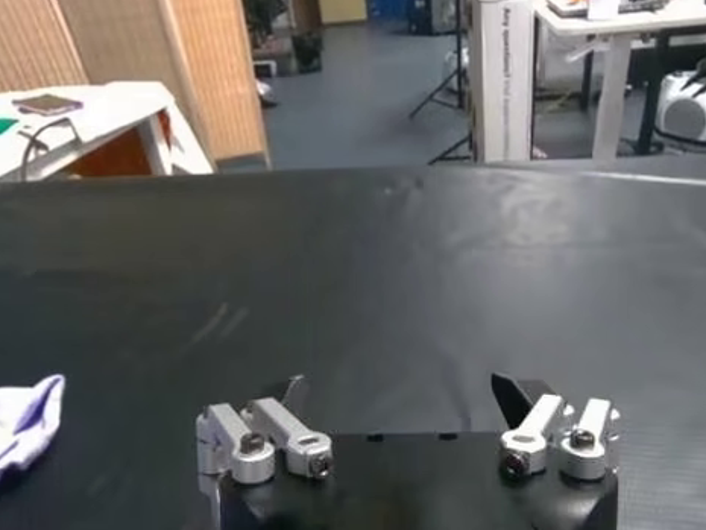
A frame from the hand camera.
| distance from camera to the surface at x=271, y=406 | 18 cm |
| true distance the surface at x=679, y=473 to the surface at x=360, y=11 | 765 cm |
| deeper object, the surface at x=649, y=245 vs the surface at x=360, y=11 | The surface at x=360, y=11 |
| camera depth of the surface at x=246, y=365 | 33 cm |
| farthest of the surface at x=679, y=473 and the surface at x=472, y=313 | The surface at x=472, y=313 |
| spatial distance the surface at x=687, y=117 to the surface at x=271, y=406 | 277 cm |
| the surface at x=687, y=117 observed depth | 230 cm |
